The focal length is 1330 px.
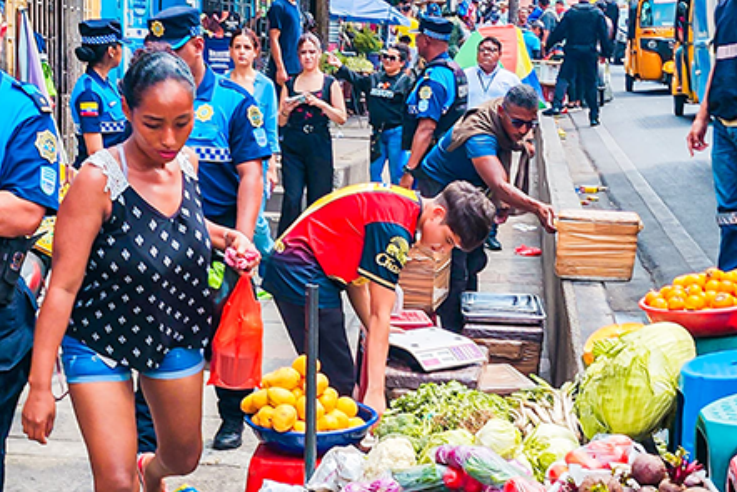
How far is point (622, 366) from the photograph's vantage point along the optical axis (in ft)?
18.2

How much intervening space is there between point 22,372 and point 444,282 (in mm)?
5644

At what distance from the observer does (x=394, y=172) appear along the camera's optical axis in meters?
13.4

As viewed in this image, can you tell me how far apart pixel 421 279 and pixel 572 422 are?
4033 millimetres

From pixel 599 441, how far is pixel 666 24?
99.9 feet

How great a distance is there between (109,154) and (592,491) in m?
2.02

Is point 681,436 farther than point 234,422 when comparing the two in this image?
No

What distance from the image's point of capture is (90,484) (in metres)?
6.65

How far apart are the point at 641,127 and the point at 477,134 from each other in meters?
14.6

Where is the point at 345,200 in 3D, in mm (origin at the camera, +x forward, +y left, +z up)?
(6082, 104, 202)

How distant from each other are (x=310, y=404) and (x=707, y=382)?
162 cm

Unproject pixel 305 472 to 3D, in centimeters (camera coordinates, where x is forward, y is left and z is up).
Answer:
(563, 27, -97)

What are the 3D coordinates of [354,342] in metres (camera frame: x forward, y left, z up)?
(10.23, 0.11, -0.75)

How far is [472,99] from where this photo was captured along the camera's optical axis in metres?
11.7

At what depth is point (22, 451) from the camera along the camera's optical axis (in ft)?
23.5

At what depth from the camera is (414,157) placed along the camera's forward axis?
10.6 metres

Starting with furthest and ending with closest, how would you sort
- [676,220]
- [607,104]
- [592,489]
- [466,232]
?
1. [607,104]
2. [676,220]
3. [466,232]
4. [592,489]

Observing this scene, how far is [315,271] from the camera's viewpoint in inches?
245

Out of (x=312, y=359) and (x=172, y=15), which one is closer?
(x=312, y=359)

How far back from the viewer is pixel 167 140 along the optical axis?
4.69 metres

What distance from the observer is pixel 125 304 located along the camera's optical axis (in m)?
4.65

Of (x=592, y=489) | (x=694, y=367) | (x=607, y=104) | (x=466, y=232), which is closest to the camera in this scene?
(x=592, y=489)

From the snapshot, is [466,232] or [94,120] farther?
[94,120]
